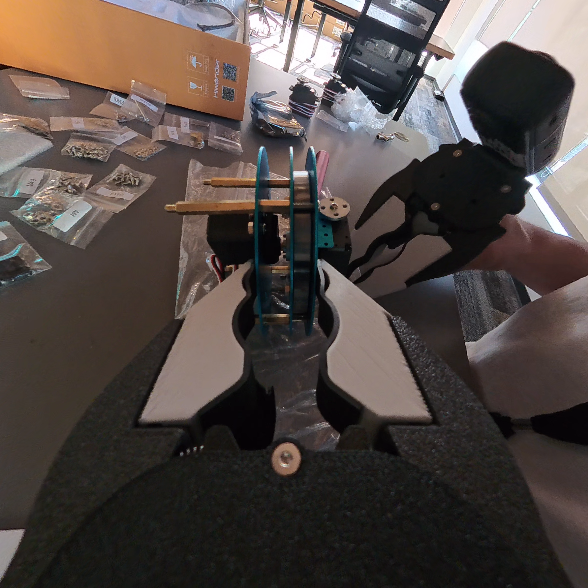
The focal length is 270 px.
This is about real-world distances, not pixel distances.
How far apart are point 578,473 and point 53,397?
31.1 cm

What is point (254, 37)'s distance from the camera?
10.143 ft

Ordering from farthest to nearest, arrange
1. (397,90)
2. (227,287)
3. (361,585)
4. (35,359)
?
(397,90) > (35,359) > (227,287) > (361,585)

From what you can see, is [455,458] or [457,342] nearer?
[455,458]

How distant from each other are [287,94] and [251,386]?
1.902ft

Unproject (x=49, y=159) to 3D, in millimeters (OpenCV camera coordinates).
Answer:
(-229, -126, 241)

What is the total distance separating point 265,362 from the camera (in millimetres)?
195

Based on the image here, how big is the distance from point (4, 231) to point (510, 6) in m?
5.421

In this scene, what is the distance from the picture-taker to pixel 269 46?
307.2 centimetres

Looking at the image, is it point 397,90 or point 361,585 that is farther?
point 397,90

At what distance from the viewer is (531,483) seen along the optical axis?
181mm

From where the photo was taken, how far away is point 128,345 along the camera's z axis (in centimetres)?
17.5

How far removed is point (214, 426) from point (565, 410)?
0.236 m

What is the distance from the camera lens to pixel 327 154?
1.217 feet

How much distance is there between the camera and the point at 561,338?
204 millimetres

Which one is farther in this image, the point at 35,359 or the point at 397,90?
the point at 397,90

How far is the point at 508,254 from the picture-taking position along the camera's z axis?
0.777 ft

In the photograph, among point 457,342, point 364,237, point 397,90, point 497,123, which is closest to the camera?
point 497,123

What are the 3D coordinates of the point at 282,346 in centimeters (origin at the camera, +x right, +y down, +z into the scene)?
(-0.9, 4.0, 20.5)

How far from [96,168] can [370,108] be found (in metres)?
0.490

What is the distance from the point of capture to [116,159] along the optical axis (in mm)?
267

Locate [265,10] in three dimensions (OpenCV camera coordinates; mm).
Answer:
(-379, -3733, 3381)

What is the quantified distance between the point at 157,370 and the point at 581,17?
3973 mm
